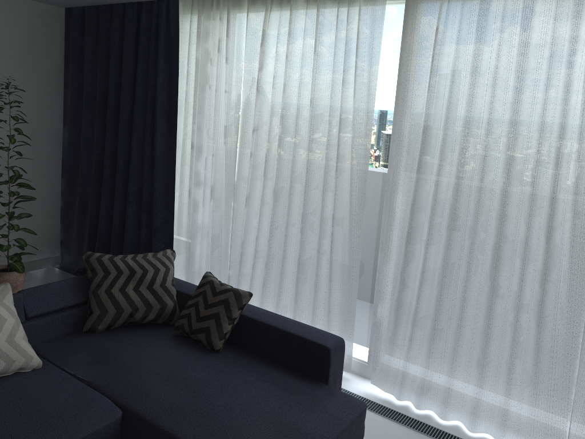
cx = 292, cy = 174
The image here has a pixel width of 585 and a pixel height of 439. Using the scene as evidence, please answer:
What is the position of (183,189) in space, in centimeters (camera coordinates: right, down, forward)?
(-91, 13, 420)

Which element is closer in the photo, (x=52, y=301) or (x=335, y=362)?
(x=335, y=362)

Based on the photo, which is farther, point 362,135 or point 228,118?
point 228,118

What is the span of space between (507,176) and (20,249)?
4.36 metres

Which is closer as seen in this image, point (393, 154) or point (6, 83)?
point (393, 154)

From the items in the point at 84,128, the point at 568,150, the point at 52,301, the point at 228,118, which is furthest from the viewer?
the point at 84,128

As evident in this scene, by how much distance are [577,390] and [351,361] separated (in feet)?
4.39

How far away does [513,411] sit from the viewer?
277cm

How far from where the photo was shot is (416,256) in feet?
10.0

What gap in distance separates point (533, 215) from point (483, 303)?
1.89ft

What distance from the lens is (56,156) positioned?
500 centimetres

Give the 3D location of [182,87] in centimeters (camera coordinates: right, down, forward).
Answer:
(-91, -72, 416)

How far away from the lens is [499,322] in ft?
9.17

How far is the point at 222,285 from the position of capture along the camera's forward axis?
3.11 m

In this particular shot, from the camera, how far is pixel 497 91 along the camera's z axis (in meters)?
2.73

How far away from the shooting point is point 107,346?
9.38ft

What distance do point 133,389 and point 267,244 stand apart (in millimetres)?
1525

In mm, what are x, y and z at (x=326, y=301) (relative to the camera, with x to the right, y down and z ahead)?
(235, 880, 3494)

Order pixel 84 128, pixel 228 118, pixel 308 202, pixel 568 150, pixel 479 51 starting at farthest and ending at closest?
1. pixel 84 128
2. pixel 228 118
3. pixel 308 202
4. pixel 479 51
5. pixel 568 150

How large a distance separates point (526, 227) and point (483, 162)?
41cm

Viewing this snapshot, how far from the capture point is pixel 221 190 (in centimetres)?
399

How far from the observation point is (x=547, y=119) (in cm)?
260

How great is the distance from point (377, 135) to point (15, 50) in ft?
11.1
